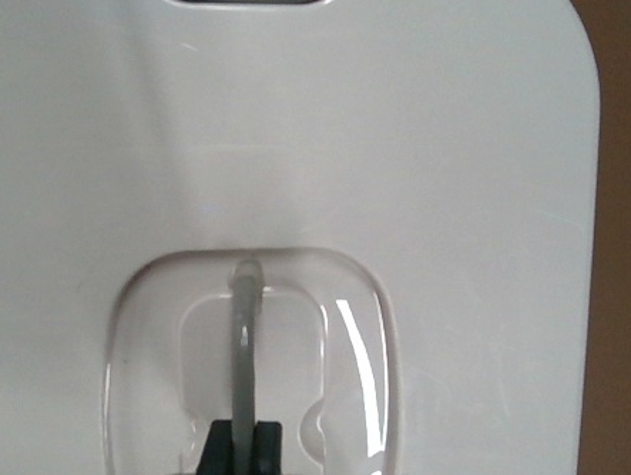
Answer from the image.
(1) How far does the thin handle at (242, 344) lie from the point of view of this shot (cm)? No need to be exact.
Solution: 16 centimeters
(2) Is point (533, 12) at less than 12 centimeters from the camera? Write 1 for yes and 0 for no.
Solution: 0
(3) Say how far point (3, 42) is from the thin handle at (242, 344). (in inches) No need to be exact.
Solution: 5 inches
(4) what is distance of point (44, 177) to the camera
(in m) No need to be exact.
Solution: 0.17 meters
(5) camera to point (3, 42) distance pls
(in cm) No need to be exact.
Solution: 16 centimeters
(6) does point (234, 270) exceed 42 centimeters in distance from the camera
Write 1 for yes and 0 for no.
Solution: 0
